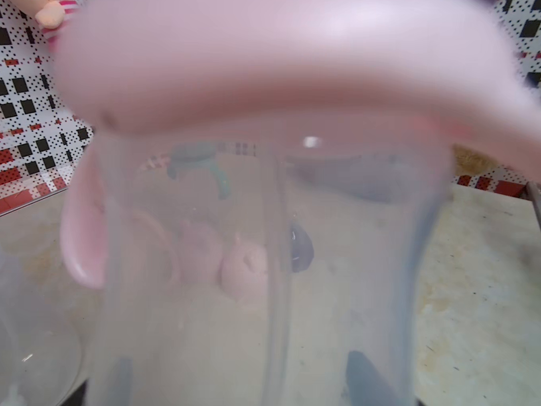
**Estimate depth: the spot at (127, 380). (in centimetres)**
8.1 centimetres or so.

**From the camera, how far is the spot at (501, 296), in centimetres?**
About 32.4 centimetres.

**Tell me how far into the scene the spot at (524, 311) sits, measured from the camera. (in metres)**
Approximately 0.311 metres.

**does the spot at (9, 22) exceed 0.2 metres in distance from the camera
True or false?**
true

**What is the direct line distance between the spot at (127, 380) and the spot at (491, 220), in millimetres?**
About 528 millimetres apart.

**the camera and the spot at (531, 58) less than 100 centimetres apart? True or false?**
true

